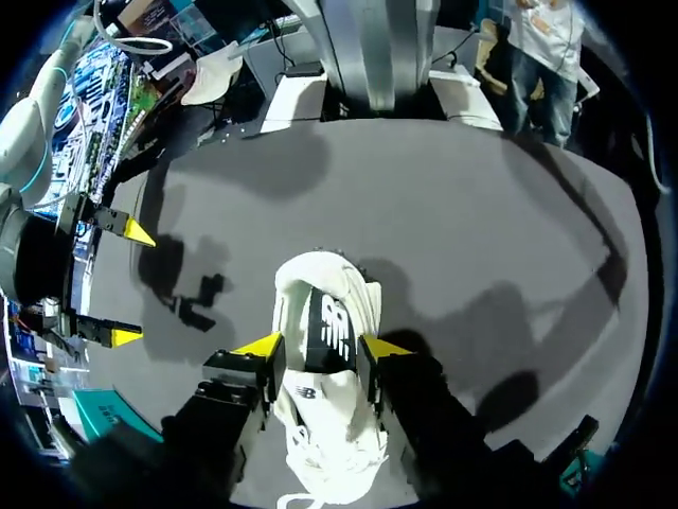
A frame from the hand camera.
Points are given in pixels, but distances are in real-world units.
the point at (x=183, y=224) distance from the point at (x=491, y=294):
0.476 m.
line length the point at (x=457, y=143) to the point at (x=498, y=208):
0.115 m.
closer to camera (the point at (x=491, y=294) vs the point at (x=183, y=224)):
The point at (x=491, y=294).
